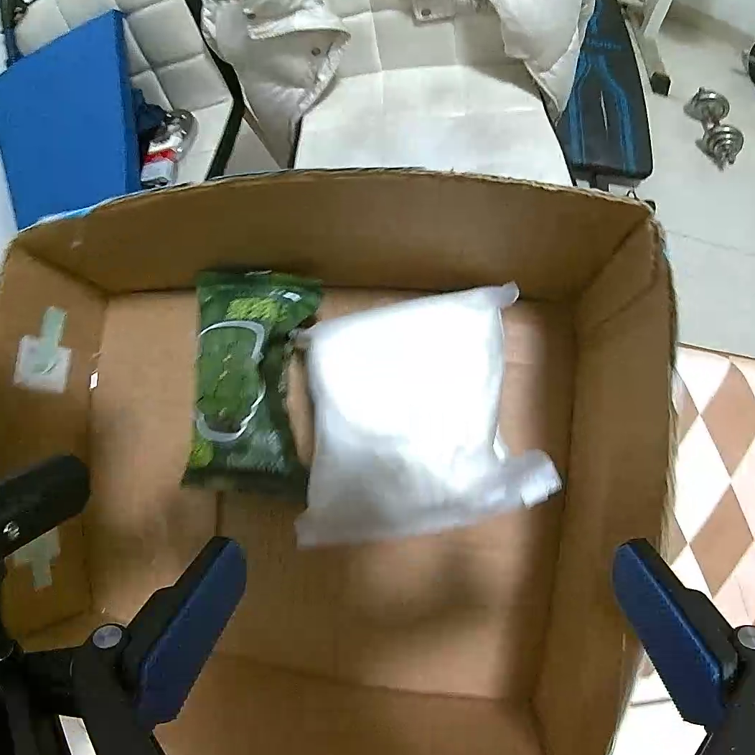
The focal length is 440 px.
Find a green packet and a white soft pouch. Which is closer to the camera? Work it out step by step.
Green packet: pixel (249, 314), depth ≈ 20.2 cm
White soft pouch: pixel (413, 457), depth ≈ 17.9 cm
Comparison: 17.9 < 20.2
Closer: white soft pouch
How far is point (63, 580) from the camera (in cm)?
20.8
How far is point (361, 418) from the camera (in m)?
0.181
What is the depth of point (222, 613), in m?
0.088
